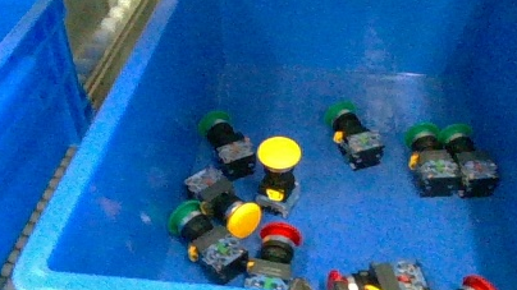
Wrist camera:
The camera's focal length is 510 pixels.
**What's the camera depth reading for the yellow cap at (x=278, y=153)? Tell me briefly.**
The depth of the yellow cap at (x=278, y=153) is 0.500 m.

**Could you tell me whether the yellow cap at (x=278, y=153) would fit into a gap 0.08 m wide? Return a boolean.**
true

